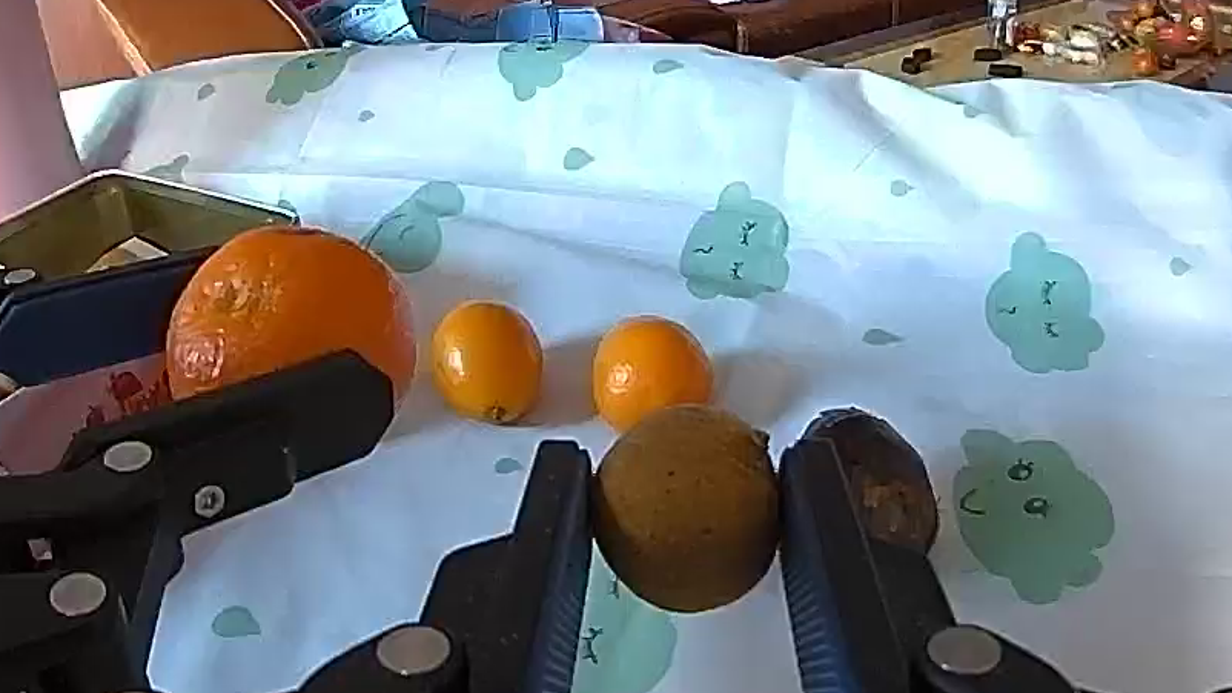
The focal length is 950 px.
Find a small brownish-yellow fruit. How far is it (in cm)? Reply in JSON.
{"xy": [685, 481], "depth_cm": 11.1}
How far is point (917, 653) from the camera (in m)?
0.08
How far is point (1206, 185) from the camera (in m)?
0.33
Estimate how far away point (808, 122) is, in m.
0.39
